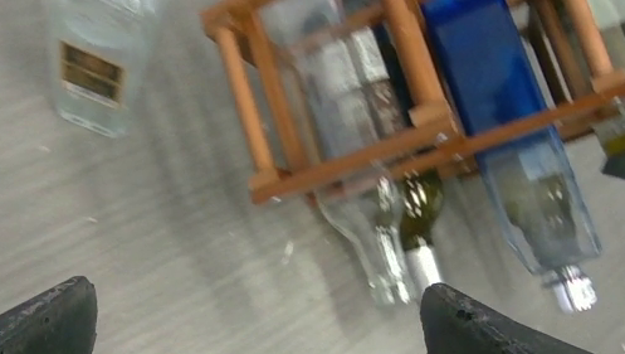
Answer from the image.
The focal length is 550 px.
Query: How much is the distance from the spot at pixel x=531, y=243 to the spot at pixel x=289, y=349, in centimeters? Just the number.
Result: 21.8
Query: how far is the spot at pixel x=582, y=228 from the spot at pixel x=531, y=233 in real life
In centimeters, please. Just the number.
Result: 3.5
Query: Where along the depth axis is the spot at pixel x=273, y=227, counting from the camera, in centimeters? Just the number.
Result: 50.5
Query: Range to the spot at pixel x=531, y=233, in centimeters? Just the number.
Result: 41.7
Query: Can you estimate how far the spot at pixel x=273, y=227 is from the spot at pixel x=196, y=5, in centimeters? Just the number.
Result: 23.2
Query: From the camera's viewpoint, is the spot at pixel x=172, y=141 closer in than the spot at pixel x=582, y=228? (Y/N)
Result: N
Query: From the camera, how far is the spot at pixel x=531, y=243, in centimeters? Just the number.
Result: 41.7
